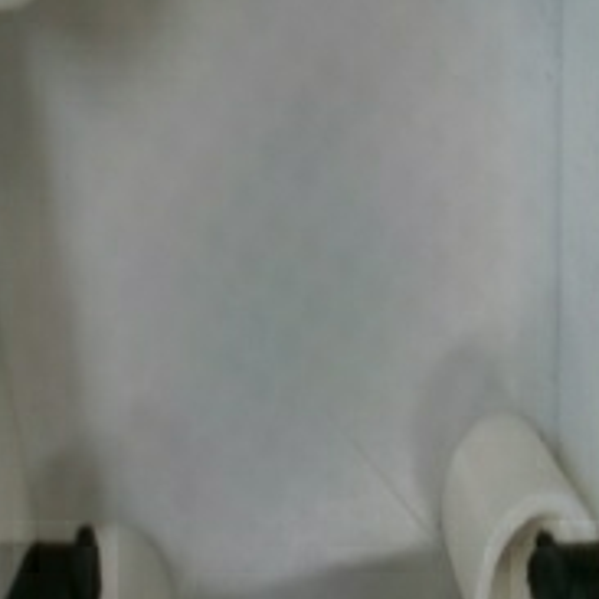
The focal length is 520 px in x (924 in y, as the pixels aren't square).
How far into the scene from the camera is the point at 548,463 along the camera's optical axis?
139mm

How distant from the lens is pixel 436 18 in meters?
0.132

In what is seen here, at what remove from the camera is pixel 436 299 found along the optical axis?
14.4 centimetres

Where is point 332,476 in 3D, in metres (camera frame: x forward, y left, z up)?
(0.150, -0.009, -0.029)

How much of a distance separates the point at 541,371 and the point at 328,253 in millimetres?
65

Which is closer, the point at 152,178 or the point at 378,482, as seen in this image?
the point at 152,178

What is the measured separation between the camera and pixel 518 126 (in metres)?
0.139

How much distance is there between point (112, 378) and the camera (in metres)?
0.139

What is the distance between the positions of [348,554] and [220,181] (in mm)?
73

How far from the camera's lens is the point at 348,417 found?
0.482 feet

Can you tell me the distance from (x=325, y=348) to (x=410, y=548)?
4.5 cm

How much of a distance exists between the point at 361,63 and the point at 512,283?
0.055 meters

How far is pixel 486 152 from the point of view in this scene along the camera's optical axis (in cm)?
13.9

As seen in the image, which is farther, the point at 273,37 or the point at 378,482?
the point at 378,482

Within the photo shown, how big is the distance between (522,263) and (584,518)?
0.131ft

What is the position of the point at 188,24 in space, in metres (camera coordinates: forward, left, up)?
(0.126, 0.027, 0.038)

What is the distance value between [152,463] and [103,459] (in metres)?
0.014

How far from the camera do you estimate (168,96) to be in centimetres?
12.8

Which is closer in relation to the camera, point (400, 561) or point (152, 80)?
point (152, 80)

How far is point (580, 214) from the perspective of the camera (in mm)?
136

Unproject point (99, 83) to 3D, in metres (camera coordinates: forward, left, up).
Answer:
(0.126, 0.049, 0.030)
